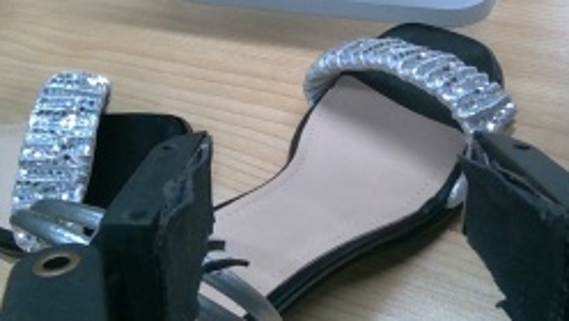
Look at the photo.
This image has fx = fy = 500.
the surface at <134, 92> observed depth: 0.313 m.
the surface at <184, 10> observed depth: 0.372 m.
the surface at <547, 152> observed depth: 0.210 m.
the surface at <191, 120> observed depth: 0.281 m.
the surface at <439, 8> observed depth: 0.280 m.
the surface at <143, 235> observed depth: 0.070 m.
